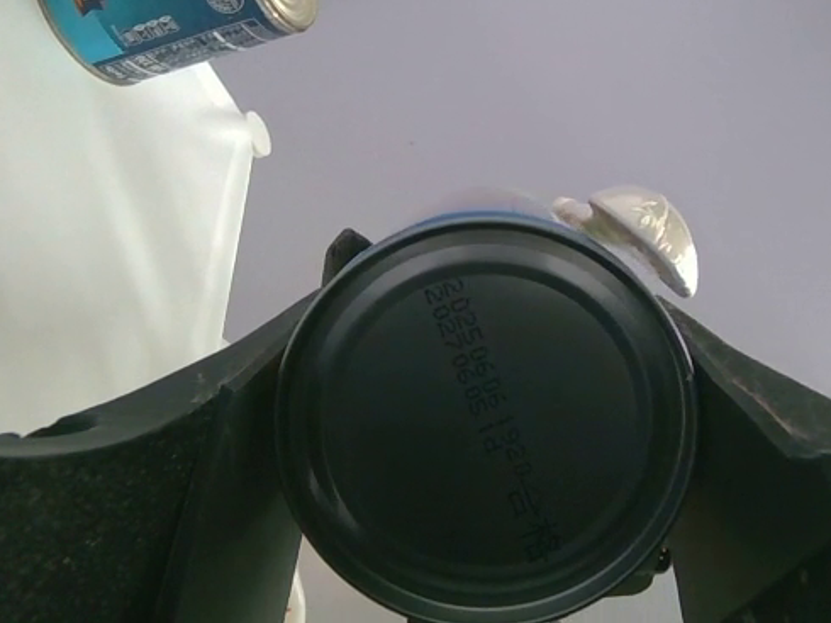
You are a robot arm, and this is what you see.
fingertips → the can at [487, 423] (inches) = 2.0
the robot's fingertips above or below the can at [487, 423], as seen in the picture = above
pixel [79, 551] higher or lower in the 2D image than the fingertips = lower
